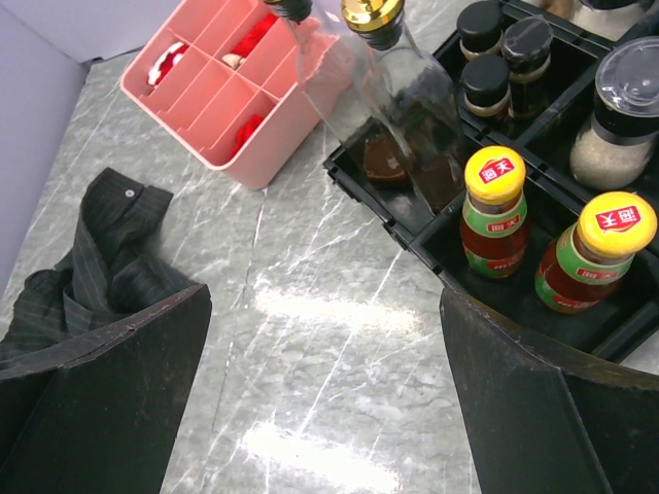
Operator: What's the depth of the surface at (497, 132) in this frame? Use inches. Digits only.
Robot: 14.3
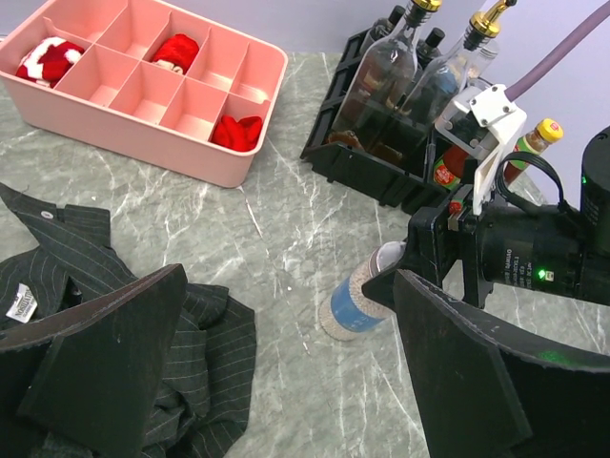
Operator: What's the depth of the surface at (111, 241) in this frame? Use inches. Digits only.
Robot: 16.6
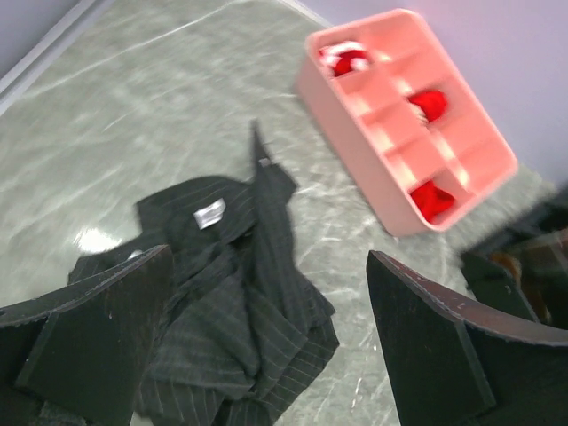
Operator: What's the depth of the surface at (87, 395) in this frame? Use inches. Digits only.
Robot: 3.4
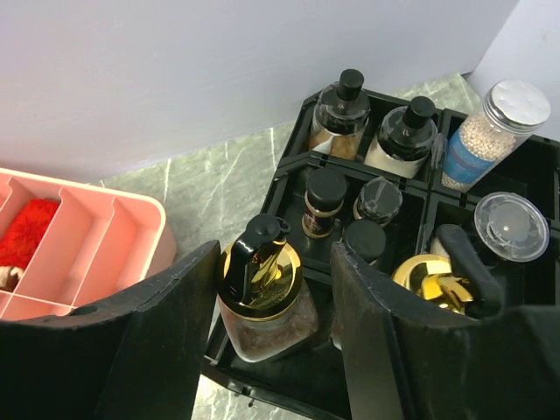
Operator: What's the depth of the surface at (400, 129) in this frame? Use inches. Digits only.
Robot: 14.0
